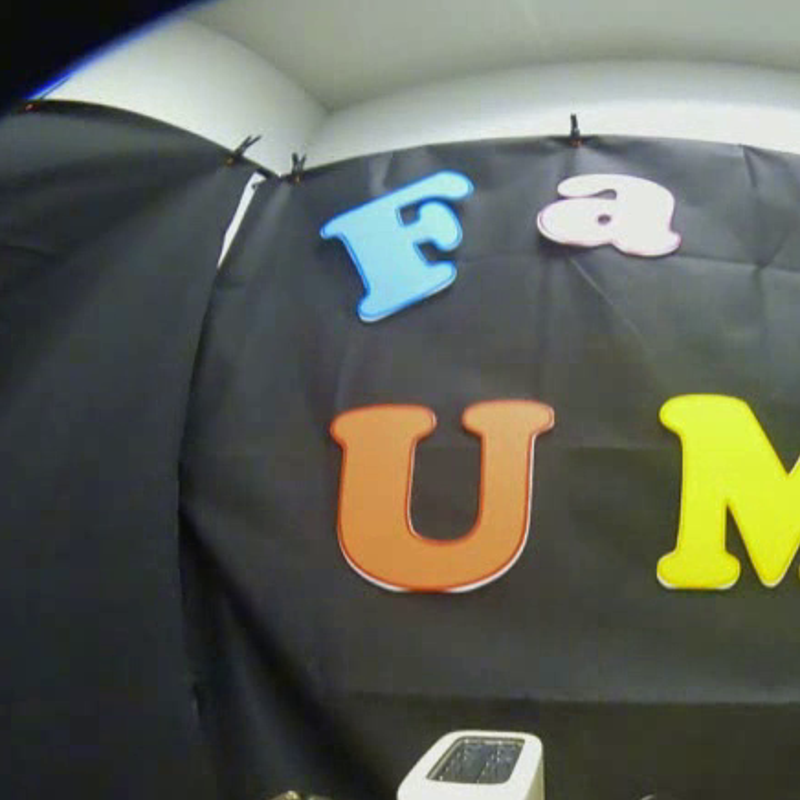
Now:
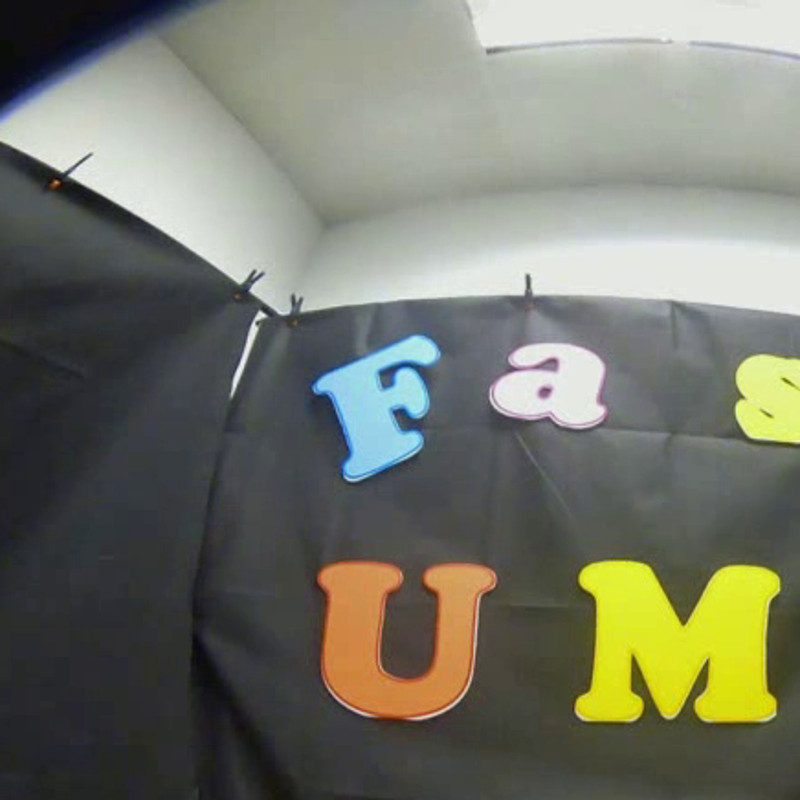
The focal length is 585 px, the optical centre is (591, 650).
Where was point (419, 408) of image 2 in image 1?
[450, 240]
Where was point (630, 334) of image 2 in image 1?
[700, 171]
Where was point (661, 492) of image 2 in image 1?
[753, 325]
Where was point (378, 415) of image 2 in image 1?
[401, 251]
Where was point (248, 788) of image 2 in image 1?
[257, 691]
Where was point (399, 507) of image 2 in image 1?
[429, 344]
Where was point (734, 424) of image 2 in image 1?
out of view
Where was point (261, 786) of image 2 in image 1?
[272, 688]
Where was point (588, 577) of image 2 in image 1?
[670, 412]
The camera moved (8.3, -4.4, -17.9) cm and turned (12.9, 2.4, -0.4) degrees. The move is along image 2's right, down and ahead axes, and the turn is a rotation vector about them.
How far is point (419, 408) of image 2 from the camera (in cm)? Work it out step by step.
Same point in image 1: (450, 240)
Lens distortion: too large to triangulate
Estimated depth: about 102.2 cm
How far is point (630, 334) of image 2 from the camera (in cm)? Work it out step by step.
Same point in image 1: (700, 171)
Lens distortion: too large to triangulate
Estimated depth: about 105.7 cm
